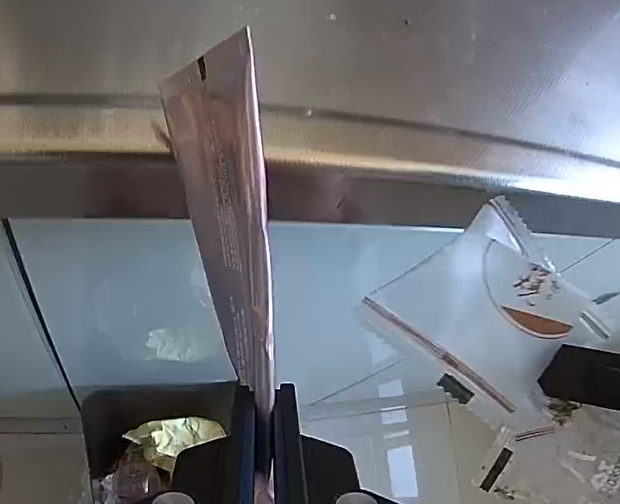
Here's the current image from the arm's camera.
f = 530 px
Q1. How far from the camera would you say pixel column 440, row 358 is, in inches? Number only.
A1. 6.0

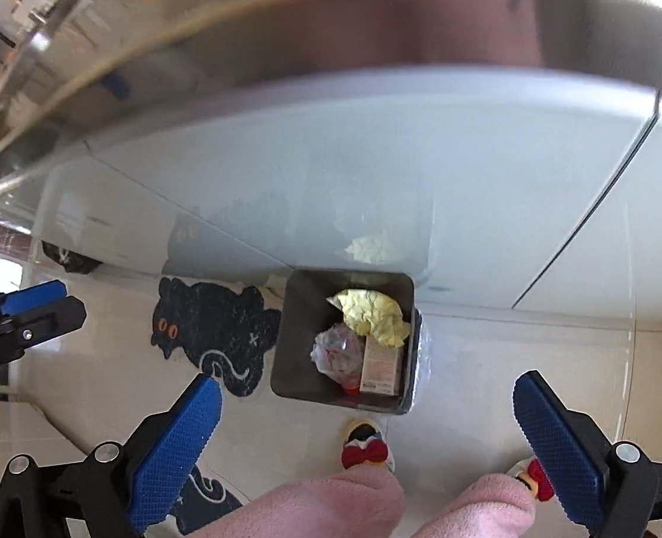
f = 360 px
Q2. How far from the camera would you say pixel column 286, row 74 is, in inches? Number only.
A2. 4.4

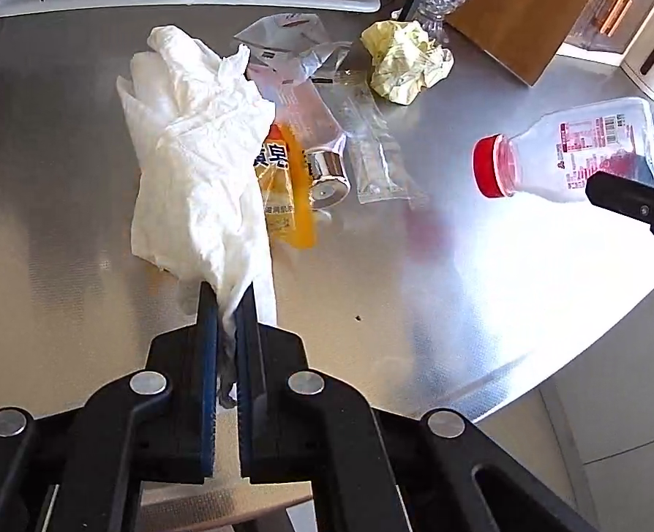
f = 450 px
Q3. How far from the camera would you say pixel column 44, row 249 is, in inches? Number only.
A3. 7.9

